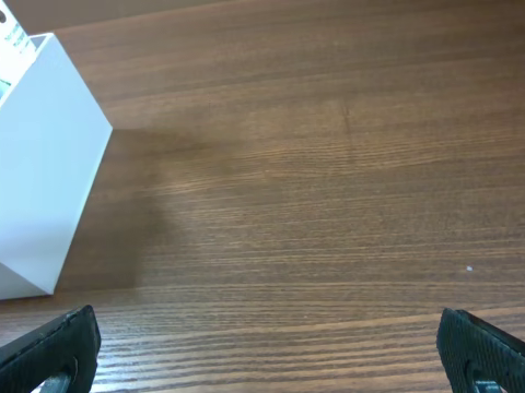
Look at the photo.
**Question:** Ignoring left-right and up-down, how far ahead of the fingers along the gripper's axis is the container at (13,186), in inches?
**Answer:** 5.4 inches

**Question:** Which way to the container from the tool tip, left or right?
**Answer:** left

